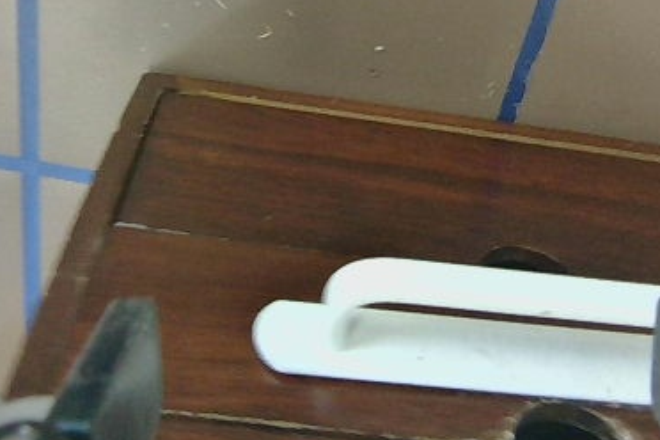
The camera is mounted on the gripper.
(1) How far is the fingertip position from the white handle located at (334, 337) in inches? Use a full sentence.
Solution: Measured from the fingertips, the white handle is 4.5in away.
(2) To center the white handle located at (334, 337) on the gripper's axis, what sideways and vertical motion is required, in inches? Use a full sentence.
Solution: In the tool frame, pointing the fingers straight at the white handle located at (334, 337) calls for a shift of 0.7in left and 2.2in down.
